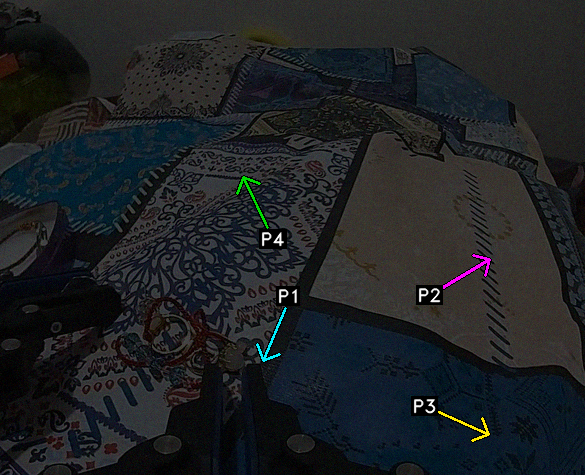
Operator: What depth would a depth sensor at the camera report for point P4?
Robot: 29.2 centimeters
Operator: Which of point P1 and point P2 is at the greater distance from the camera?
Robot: point P2
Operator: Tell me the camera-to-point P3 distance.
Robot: 9.9 centimeters
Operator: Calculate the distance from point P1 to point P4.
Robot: 19.1 centimeters
